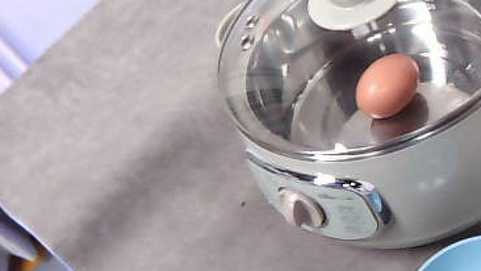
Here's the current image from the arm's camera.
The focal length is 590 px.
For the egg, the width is 57 millimeters.
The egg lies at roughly 465 millimeters from the camera.
